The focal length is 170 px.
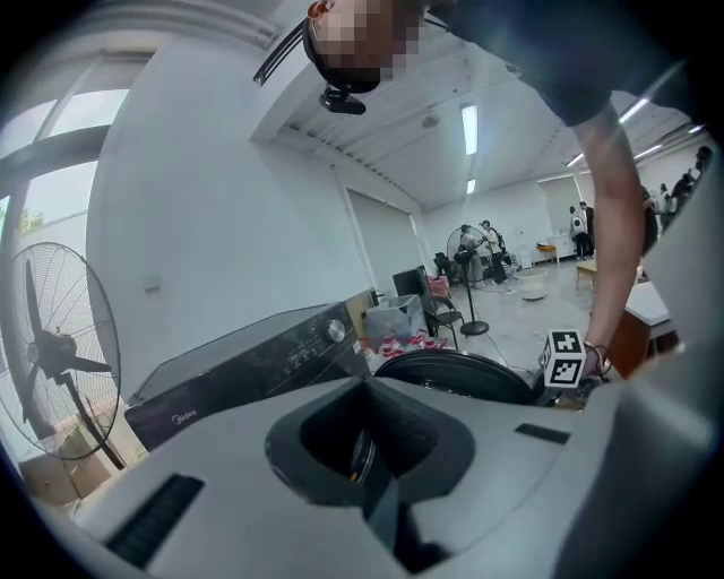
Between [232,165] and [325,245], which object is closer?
[232,165]

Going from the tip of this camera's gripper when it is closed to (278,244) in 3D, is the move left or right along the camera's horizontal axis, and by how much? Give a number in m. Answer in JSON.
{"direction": "left", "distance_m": 0.732}

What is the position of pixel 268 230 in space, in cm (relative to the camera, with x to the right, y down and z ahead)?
(-80.0, -51.8, 131.8)

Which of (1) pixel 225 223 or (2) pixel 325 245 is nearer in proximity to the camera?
(1) pixel 225 223

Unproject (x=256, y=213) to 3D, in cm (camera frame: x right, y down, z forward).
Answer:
(-88.9, -65.2, 123.3)

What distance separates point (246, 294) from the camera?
108.3 centimetres

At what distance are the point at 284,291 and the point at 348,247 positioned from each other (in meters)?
1.170

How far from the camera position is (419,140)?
2618mm

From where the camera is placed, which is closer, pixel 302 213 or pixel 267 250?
pixel 267 250

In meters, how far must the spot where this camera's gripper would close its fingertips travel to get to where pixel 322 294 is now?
1.631

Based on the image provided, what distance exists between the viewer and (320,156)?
2094mm

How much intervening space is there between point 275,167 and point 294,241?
0.860 m

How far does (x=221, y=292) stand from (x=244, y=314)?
0.736 ft

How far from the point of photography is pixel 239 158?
3.631 ft

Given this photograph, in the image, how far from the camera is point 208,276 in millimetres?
885

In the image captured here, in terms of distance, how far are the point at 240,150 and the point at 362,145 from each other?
2.187 meters

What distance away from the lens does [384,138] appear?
2.409m

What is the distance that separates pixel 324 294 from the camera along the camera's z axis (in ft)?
5.599

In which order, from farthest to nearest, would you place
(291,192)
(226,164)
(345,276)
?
(345,276) > (291,192) > (226,164)

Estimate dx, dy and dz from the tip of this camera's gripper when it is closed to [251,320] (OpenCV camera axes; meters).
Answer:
(-0.791, 0.165, 0.973)

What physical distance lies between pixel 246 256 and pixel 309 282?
24.39 inches

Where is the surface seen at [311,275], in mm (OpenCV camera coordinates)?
(-489, -145, 1627)

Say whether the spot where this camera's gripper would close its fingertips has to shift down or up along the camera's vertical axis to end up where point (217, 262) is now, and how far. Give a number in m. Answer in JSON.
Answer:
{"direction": "up", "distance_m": 0.238}

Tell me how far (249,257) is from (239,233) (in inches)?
8.02

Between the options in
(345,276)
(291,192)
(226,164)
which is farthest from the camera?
(345,276)

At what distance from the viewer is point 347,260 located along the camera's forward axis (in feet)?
7.062

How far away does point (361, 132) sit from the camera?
2148 mm
